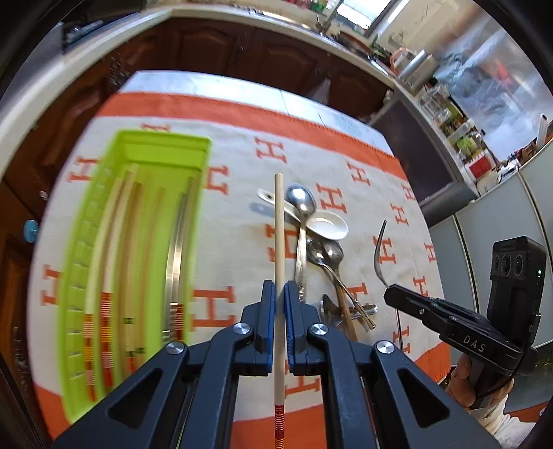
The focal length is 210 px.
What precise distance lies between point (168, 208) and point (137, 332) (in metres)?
0.130

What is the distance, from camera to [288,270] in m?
0.232

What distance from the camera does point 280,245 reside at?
135mm

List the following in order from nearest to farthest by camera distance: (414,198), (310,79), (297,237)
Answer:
(297,237) → (414,198) → (310,79)

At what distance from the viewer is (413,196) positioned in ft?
1.407

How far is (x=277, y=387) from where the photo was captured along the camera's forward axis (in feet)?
0.363

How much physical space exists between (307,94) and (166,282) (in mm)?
1024

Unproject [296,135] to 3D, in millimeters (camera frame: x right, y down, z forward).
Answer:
(36, -171, 339)

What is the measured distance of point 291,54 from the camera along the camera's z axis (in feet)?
2.149

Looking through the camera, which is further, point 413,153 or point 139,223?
point 413,153

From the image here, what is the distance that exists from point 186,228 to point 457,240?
0.812 m

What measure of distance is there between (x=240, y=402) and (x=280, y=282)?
0.467ft

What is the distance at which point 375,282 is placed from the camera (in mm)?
273

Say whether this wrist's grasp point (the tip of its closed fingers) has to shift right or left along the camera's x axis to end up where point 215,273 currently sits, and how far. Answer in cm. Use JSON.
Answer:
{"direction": "left", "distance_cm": 5.9}

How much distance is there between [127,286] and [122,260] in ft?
0.086

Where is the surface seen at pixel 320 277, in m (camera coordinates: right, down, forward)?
(0.054, 0.051, 0.243)

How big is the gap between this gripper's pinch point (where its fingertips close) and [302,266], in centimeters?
10.9

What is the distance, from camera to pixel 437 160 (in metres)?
0.614

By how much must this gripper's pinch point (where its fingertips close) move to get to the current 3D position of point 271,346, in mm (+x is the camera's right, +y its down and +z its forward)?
(-1, 8, -57)

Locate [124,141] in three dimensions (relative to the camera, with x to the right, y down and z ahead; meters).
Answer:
(-0.173, -0.106, 0.181)

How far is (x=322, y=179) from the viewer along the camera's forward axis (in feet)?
1.033

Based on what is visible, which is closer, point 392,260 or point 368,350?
point 368,350

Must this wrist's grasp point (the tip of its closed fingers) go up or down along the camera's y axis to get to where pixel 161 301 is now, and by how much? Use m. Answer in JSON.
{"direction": "down", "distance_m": 0.026}

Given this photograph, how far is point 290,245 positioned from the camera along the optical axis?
245mm

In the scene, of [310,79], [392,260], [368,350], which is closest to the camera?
[368,350]

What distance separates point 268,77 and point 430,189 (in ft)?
2.736

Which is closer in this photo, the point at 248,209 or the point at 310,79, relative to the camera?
the point at 248,209
